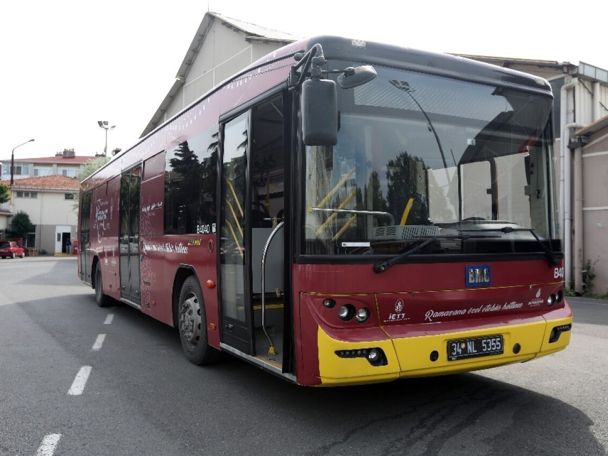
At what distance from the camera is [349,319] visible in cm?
423

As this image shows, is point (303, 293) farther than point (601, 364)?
No

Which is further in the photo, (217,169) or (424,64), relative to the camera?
(217,169)

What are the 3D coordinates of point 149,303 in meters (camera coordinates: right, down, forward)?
(-2.24, 1.10, 8.41)

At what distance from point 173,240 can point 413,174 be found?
148 inches

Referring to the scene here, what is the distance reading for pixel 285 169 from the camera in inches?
180

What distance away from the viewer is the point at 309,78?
433 centimetres

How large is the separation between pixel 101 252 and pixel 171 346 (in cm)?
468

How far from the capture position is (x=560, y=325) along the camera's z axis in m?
4.97

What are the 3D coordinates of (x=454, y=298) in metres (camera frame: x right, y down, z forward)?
(1.17, 0.55, 4.56)

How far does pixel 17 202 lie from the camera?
66.5 meters

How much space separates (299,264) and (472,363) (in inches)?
59.7

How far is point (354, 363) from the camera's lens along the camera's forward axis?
4099 millimetres

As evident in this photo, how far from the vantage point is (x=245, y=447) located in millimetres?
4132

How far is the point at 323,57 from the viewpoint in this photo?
4.13 meters

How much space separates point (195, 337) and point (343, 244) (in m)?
3.07

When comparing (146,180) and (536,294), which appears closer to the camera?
(536,294)

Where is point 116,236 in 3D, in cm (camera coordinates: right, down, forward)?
(-339, 16, 1049)

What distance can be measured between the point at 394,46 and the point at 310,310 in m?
2.18

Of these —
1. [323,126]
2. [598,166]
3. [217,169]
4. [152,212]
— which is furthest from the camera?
[598,166]

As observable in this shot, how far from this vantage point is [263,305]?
5.16 m

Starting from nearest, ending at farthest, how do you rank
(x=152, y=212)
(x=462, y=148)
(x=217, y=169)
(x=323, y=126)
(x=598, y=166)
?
(x=323, y=126), (x=462, y=148), (x=217, y=169), (x=152, y=212), (x=598, y=166)

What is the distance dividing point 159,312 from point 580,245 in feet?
41.6
